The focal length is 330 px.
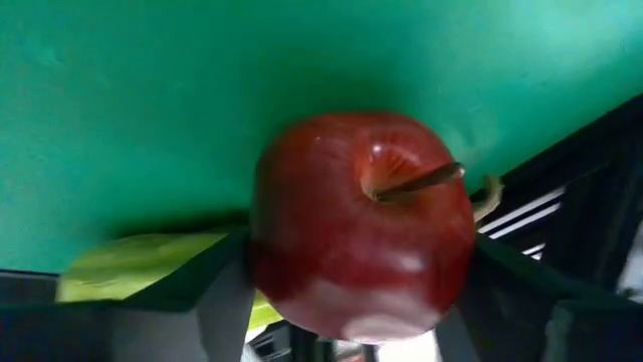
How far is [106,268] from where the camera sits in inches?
5.14

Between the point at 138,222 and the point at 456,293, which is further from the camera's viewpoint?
the point at 138,222

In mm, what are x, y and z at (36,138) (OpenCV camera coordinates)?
(-93, -14, 103)

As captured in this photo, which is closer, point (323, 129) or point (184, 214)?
point (323, 129)

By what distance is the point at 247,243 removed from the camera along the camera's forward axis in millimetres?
92

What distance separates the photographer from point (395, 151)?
87mm

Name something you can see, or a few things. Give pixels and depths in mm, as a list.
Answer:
- red apple (363, 226): 76 mm

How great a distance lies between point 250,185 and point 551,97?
11.2 centimetres

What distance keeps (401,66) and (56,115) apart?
10.3cm

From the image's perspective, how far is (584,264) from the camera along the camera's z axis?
0.122 metres

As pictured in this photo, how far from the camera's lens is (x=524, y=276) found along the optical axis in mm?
68

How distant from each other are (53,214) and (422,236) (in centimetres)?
15.0

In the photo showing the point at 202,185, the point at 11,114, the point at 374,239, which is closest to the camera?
the point at 374,239

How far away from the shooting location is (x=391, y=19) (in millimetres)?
82

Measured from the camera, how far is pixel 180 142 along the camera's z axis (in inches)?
4.31

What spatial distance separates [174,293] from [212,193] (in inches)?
2.99

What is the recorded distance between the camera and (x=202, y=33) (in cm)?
8.1

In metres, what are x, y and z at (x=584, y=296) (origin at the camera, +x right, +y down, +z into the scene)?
(0.048, 0.021, 0.060)
